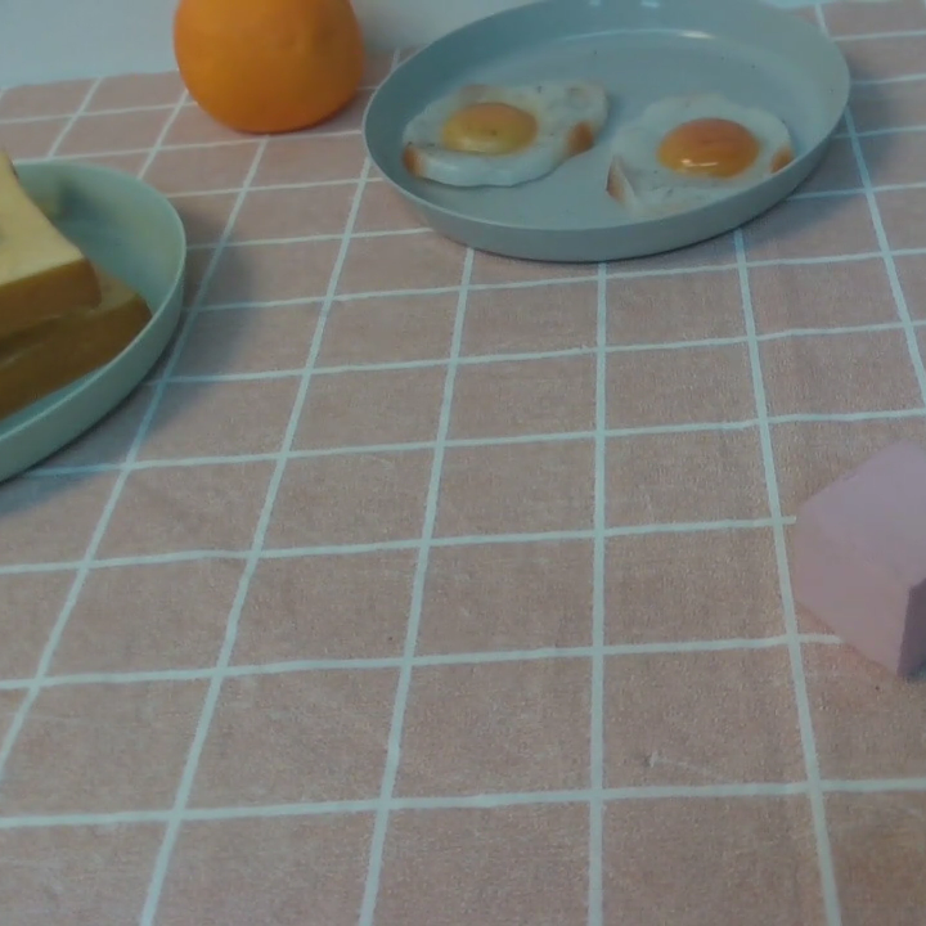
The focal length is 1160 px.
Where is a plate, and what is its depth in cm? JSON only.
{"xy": [655, 49], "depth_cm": 49.5}
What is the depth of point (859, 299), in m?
0.372
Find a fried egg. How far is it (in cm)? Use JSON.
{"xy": [489, 136], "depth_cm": 45.5}
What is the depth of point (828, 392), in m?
0.343
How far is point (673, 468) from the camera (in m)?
0.328
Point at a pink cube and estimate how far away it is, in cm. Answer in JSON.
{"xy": [900, 535], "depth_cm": 25.5}
